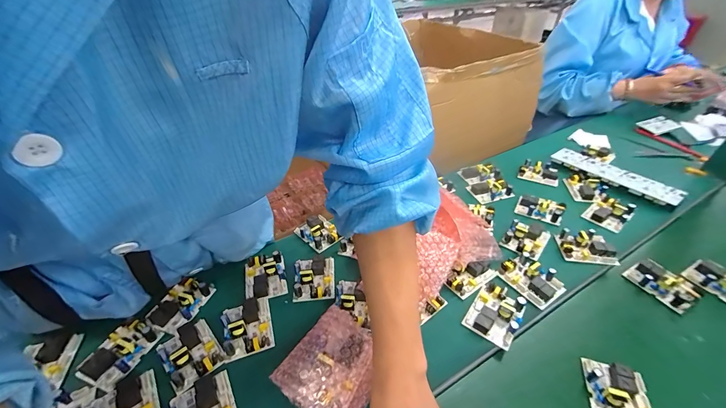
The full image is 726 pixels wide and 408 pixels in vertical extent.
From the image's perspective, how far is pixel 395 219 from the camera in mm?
278

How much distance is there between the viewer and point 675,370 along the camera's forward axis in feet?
1.326

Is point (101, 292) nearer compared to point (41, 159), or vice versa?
point (41, 159)

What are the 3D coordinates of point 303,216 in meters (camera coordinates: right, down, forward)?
(-0.183, 0.037, 0.946)

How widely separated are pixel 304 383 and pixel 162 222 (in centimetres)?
20.9

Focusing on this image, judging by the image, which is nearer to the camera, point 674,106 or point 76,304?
point 76,304

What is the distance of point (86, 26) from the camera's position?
0.141 meters

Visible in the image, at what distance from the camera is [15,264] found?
0.860 feet

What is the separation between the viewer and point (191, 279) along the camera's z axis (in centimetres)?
48.3

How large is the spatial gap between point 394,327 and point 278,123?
8.57 inches

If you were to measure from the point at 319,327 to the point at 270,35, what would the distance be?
1.018 ft

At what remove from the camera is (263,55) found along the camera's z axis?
0.209m

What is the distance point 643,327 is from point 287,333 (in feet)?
1.695

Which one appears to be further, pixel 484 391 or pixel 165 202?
pixel 484 391

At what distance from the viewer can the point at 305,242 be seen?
580mm

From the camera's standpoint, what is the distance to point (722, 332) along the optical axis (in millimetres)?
431

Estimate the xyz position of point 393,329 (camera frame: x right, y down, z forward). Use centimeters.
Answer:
(3.0, 12.4, 30.4)

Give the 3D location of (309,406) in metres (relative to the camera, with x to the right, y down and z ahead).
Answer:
(-0.053, 0.199, 0.304)

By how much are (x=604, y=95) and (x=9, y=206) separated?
1316 mm

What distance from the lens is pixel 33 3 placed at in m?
0.129

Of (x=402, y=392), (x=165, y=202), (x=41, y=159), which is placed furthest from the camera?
(x=402, y=392)

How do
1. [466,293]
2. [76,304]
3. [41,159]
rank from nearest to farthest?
[41,159], [76,304], [466,293]

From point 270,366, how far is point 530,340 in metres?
0.359
